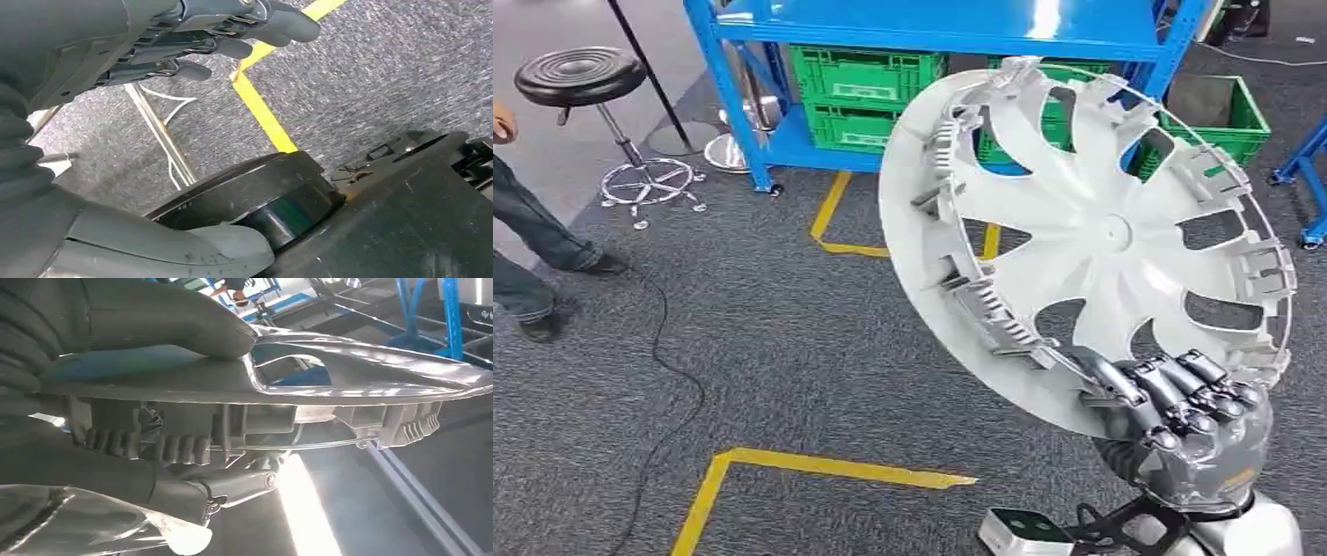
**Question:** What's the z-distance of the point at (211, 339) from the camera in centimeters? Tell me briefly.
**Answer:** Along the camera's viewing axis, the point at (211, 339) is 8.3 centimetres out.

